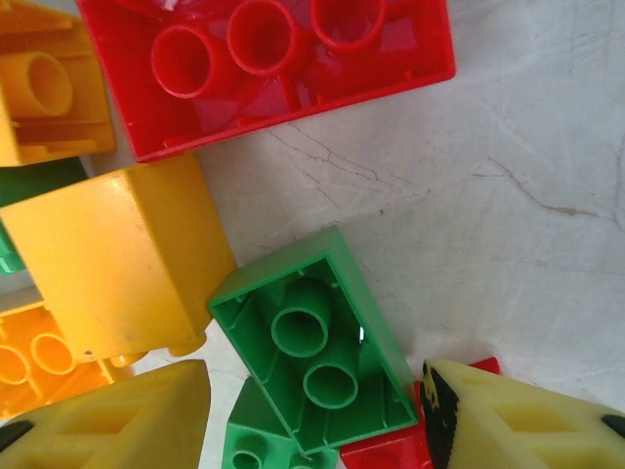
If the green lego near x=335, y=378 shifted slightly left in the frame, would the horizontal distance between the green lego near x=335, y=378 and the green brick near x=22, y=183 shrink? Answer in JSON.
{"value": "yes"}

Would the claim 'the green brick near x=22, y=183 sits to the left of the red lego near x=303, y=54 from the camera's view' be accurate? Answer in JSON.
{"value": "yes"}

